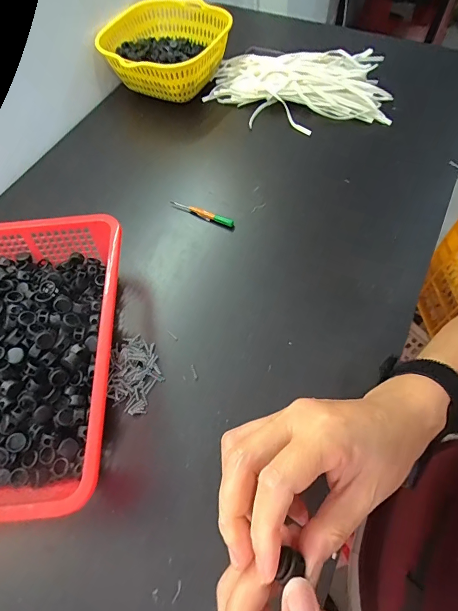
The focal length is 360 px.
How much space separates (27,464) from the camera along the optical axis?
13.32 inches

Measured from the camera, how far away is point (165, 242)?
48.3 centimetres

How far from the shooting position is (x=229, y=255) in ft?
1.57

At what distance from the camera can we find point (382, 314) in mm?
417

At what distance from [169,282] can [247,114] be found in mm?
363

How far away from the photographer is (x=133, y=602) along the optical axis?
11.96 inches

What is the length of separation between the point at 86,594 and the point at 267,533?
23.8 cm

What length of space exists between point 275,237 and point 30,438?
14.50 inches

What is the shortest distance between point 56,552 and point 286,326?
0.32 metres

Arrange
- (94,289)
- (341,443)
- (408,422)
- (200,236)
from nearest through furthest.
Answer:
1. (341,443)
2. (408,422)
3. (94,289)
4. (200,236)

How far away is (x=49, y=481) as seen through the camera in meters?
0.33

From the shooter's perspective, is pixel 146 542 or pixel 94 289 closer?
pixel 146 542

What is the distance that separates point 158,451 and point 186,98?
1.845ft

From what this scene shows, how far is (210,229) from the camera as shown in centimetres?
49.3

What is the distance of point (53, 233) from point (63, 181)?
0.677 ft

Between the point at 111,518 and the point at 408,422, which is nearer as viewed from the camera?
the point at 408,422

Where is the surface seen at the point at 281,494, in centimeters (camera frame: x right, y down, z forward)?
(2.6, 9.3, 17.6)

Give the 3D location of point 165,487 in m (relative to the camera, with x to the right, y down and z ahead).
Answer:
(-0.060, 0.174, 0.344)

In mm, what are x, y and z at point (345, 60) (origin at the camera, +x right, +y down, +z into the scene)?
(205, -431, 623)

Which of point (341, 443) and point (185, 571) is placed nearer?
point (341, 443)

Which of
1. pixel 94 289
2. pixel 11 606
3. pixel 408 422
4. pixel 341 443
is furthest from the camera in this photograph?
pixel 94 289

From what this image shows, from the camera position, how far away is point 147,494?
34.2 centimetres

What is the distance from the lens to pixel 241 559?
0.590 feet
